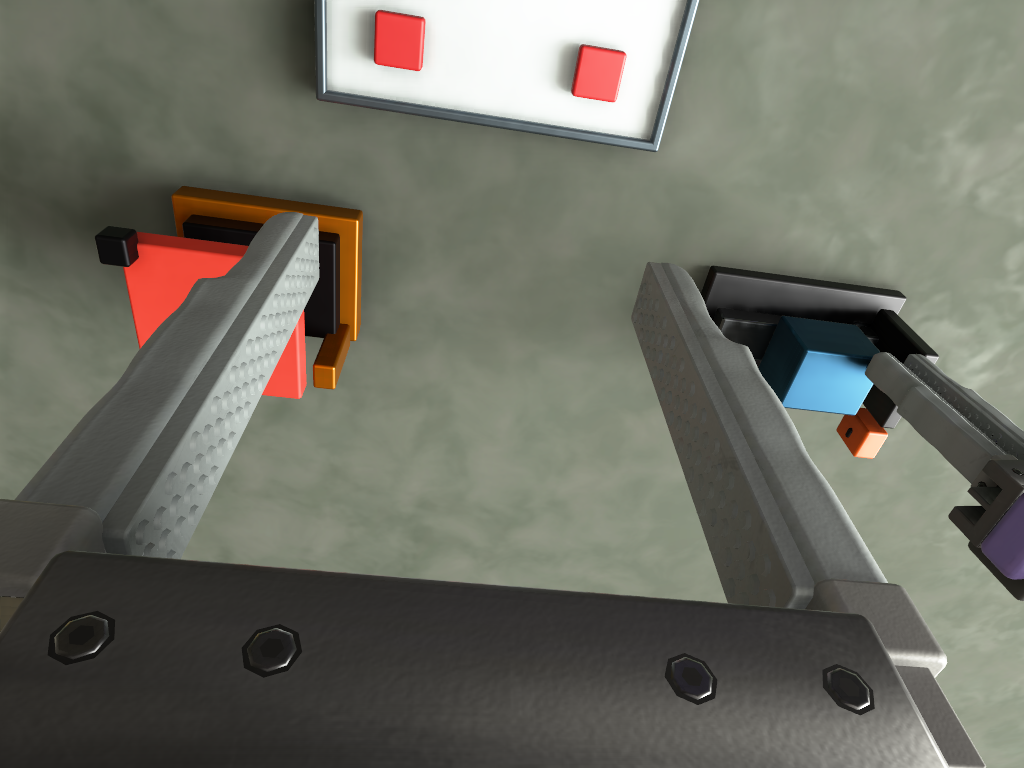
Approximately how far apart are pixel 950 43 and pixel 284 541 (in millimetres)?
611

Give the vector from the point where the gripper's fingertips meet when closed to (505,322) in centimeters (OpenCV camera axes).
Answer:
(0.3, -1.5, 30.3)

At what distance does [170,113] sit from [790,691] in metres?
0.436

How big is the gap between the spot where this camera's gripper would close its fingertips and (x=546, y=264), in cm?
28.4

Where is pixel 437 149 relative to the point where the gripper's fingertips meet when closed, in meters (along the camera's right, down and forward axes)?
(-0.038, -0.114, 0.232)

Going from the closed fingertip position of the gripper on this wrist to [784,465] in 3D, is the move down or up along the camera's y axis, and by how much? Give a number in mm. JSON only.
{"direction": "down", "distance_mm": 42}

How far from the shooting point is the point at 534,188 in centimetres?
41.3

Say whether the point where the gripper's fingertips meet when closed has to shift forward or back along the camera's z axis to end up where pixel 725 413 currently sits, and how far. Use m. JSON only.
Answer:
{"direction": "back", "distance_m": 0.052}

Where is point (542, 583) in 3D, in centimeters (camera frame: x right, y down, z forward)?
(3.0, 19.6, 64.0)

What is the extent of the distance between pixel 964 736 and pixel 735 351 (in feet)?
0.248

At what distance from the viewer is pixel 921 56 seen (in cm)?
37.4

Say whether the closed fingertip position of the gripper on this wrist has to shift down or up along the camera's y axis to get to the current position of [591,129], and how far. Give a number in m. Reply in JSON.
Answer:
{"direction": "up", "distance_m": 0.121}

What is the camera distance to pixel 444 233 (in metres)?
0.429

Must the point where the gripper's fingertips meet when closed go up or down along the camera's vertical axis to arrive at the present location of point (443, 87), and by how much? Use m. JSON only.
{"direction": "up", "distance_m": 0.139}

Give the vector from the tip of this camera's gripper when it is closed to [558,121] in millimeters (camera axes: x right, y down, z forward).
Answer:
(35, -125, 217)

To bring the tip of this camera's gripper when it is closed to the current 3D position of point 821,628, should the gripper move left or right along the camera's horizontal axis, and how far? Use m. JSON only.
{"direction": "right", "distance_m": 0.039}

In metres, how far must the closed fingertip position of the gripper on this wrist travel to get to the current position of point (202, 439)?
0.088

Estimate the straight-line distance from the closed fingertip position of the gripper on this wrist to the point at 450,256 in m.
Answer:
0.281

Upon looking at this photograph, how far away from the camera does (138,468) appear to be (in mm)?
83

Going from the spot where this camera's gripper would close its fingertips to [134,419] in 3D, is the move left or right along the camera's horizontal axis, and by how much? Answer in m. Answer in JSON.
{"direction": "left", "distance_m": 0.044}
